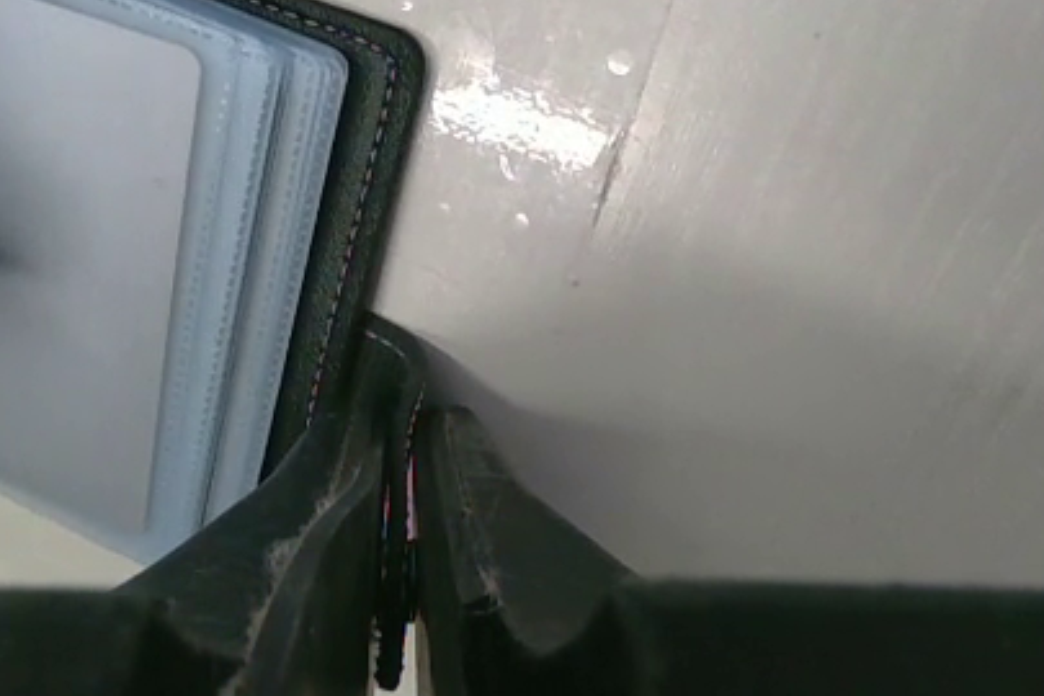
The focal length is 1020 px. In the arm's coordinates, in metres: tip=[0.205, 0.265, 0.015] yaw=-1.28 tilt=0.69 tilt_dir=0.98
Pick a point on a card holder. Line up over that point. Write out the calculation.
Card holder: pixel (145, 145)
Going straight down, the gripper lands at: (418, 409)
Offset right in the picture: about -0.037 m
Offset up in the picture: about 0.039 m
Picture right, in the arm's axes = (cos(yaw), sin(yaw)) = (cos(-1.28), sin(-1.28)) = (0.287, -0.958)
Picture up, in the arm's axes = (-sin(yaw), cos(yaw)) = (0.958, 0.287)
Move = offset right * picture right + offset up * picture up = -0.037 * (0.287, -0.958) + 0.039 * (0.958, 0.287) = (0.027, 0.047) m
Goal = tip + move = (0.205, 0.265) + (0.027, 0.047) = (0.232, 0.312) m
Length of the move = sqrt(0.027^2 + 0.047^2) = 0.054 m
Lined up to begin with (within 0.02 m)? 0.054 >= 0.02, so no
